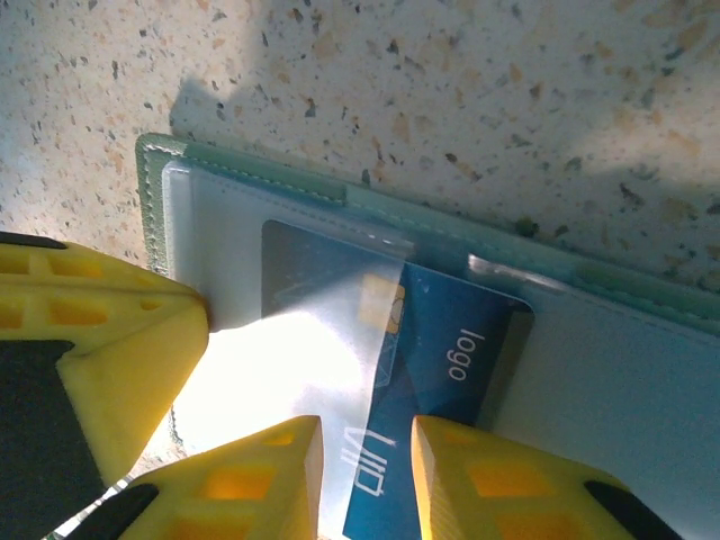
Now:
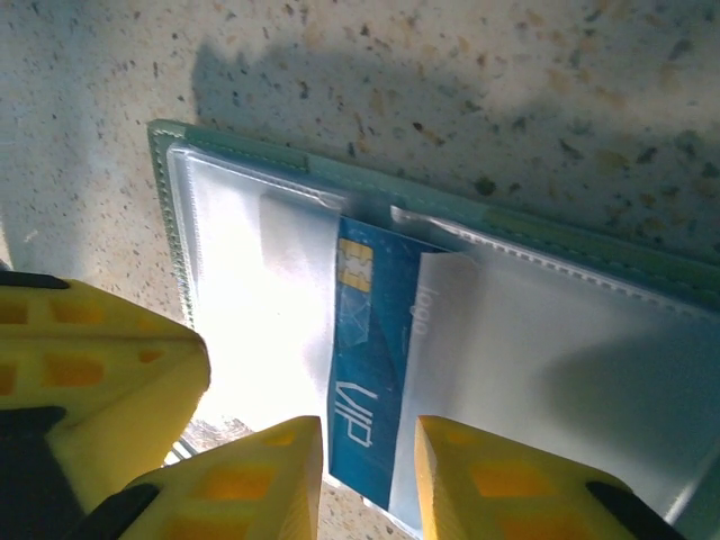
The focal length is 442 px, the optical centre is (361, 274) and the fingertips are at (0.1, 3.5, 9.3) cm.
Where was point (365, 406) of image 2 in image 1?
[379, 453]
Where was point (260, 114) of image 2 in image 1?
[251, 130]
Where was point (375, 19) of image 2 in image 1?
[407, 35]
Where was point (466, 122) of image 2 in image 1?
[510, 157]
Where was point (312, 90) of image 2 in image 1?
[320, 108]
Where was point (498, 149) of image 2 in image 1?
[547, 188]
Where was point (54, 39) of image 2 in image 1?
out of view
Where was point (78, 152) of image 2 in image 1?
[4, 157]
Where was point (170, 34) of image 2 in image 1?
[137, 30]
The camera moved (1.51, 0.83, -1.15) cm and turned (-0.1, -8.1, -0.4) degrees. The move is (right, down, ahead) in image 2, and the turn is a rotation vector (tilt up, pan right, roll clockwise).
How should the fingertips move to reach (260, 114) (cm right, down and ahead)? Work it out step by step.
Match in image 1: (251, 130)
Lens distortion: small
Without the rotation = (251, 130) rotated by (0.1, 8.1, 0.4) degrees = (316, 132)
Disparity in x = 316 − 260 = 56 px
Pixels from centre = 316 − 361 = -45 px
Depth = (focal length × move right − pixels from centre × move ahead) / disparity = (442 × 1.51 − (-45) × (-1.15)) / 56 = (667.42 − 51.75) / 56 = 615.67 / 56 = 11.0 cm
Right of the camera = (x − centre x) × depth / focal length = (260 − 361) × 11.0 / 442 = -2.5 cm
Down from the camera = (y − centre y) × depth / focal length = (114 − 274) × 11.0 / 442 = -4.0 cm
From the fingertips = (right, down, depth) − fingertips = (-2.5, -4.0, 11.0) − (0.1, 3.5, 9.3) = (-2.6, -7.5, 1.7) cm
Would the fingertips close on that exact spot? no
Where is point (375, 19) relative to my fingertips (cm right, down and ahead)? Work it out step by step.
Match in image 1: (407, 35)
Lens distortion: small
Without the rotation = (407, 35) rotated by (0.1, 8.1, 0.4) degrees = (473, 28)
Disparity in x = 473 − 375 = 98 px
Pixels from centre = 473 − 361 = 112 px
Depth = (focal length × move right − pixels from centre × move ahead) / disparity = (442 × 1.51 − 112 × (-1.15)) / 98 = (667.42 − (-128.8)) / 98 = 796.22 / 98 = 8.1 cm
Right of the camera = (x − centre x) × depth / focal length = (375 − 361) × 8.1 / 442 = 0.3 cm
Down from the camera = (y − centre y) × depth / focal length = (19 − 274) × 8.1 / 442 = -4.7 cm
From the fingertips = (right, down, depth) − fingertips = (0.3, -4.7, 8.1) − (0.1, 3.5, 9.3) = (0.2, -8.2, -1.2) cm
Would the fingertips close on that exact spot? no
